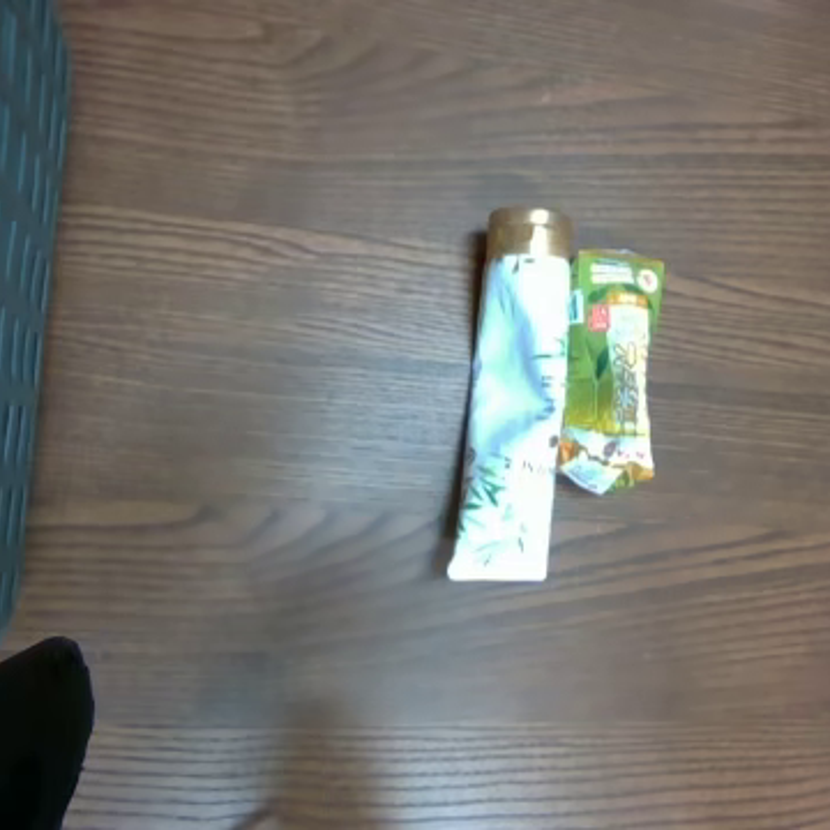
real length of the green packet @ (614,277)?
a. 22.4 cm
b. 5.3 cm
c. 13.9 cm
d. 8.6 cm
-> c. 13.9 cm
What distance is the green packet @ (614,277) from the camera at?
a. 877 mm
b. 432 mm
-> b. 432 mm
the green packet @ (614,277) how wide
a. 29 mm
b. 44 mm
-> b. 44 mm
